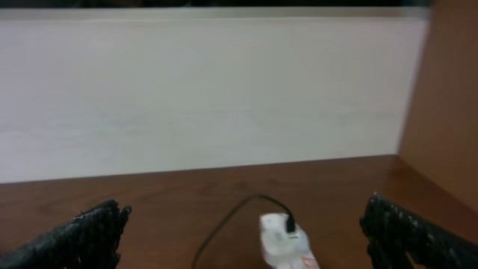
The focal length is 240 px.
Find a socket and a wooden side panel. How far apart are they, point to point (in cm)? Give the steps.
Socket: at (284, 243), depth: about 36.0 cm
Wooden side panel: at (449, 89), depth: about 52.2 cm
Offset in the image plane: about 47.0 cm
Depth offset = 52.2 - 36.0 = 16.2 cm
Straight-line distance = sqrt(offset in the image plane^2 + depth offset^2) = sqrt(47.0^2 + 16.2^2) = 49.7 cm
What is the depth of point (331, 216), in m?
0.485
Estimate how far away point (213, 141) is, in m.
0.610
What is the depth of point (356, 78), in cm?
59.4
